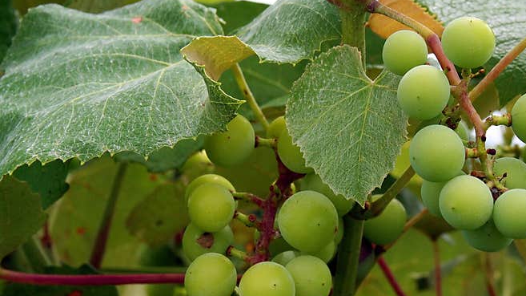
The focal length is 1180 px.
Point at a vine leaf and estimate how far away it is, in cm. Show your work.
Location: (346, 123)
Endpoints: (328, 50), (363, 203)
Apparent span = √((363 - 328)² + (203 - 50)²) = 157 px
Real span ≈ 4.1 cm
Distance = focal length × real span / apparent span = 1180 × 4.1 / 157 = 30.8 cm
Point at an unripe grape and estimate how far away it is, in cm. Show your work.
Location: (437, 153)
Endpoints: (422, 128), (451, 177)
Apparent span = √((451 - 422)² + (177 - 128)²) = 57 px
Real span ≈ 1.5 cm
Distance = focal length × real span / apparent span = 1180 × 1.5 / 57 = 31.1 cm
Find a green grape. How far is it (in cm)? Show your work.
Location: (307, 220)
Endpoints: (287, 199), (327, 242)
Apparent span = √((327 - 287)² + (242 - 199)²) = 59 px
Real span ≈ 1.6 cm
Distance = focal length × real span / apparent span = 1180 × 1.6 / 59 = 32.0 cm
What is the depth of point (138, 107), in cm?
31.7
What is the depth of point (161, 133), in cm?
31.0
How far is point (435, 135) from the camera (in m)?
0.30
